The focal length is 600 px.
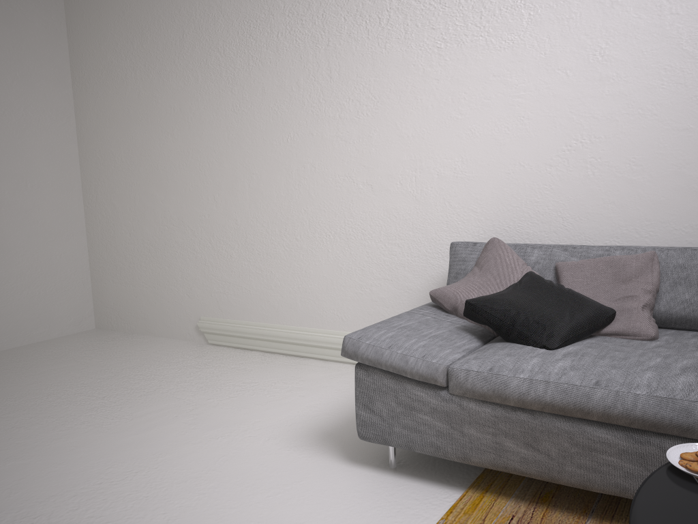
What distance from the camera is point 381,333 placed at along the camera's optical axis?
2.21m

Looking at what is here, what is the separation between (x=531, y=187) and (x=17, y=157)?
3.63 meters

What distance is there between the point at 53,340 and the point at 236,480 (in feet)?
9.88

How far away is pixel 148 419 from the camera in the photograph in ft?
9.30

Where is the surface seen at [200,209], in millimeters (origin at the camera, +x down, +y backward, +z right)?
(-359, -4108, -1178)

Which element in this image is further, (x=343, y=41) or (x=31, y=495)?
(x=343, y=41)

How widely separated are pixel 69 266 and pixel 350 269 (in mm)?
2515

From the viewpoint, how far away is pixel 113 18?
4327 mm

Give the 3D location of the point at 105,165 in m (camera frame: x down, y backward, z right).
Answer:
(-0.74, -4.57, -2.02)

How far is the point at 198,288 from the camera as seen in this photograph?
4.21 metres

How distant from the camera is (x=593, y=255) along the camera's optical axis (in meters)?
2.50

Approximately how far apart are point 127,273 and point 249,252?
4.19 ft

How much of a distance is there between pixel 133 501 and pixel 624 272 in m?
1.96

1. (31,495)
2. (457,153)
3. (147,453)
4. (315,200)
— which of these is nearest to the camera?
(31,495)

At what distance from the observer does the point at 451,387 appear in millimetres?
1975

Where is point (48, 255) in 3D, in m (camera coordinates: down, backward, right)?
(-0.05, -4.55, -2.45)

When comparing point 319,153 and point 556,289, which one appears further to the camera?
point 319,153

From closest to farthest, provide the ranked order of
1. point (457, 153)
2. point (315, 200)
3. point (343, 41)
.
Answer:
1. point (457, 153)
2. point (343, 41)
3. point (315, 200)

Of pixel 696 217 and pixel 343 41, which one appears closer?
pixel 696 217

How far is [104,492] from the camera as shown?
214cm

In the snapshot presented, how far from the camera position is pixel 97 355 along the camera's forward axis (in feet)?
13.2

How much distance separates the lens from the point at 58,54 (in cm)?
457

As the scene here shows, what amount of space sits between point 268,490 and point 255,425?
0.62 m
